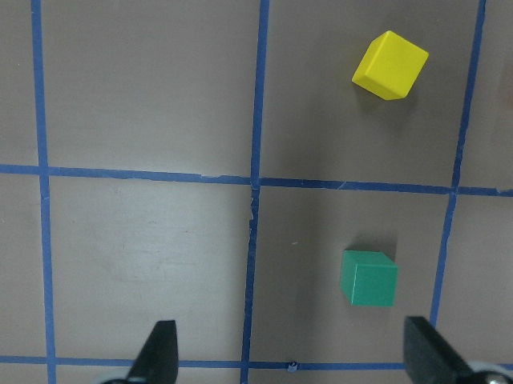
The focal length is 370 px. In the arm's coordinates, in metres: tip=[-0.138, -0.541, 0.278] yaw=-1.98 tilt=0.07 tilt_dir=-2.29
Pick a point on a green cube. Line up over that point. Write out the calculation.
Green cube: at (369, 274)
Where the gripper would land: (255, 210)
Gap right in the picture ≈ 0.124 m
Gap up in the picture ≈ -0.067 m
Picture right, in the arm's axes = (cos(yaw), sin(yaw)) = (cos(-1.98), sin(-1.98)) = (-0.398, -0.917)
Picture up, in the arm's axes = (-sin(yaw), cos(yaw)) = (0.917, -0.398)
Move = gap right · picture right + gap up · picture up = 0.124 · (-0.398, -0.917) + (-0.067) · (0.917, -0.398) = (-0.111, -0.087) m
New position = tip + move = (-0.138, -0.541) + (-0.111, -0.087) = (-0.249, -0.628) m
Distance to move = √((-0.111)² + (-0.087)²) = 0.141 m
Already lined up (within 0.02 m)? 0.141 ≥ 0.02, so no
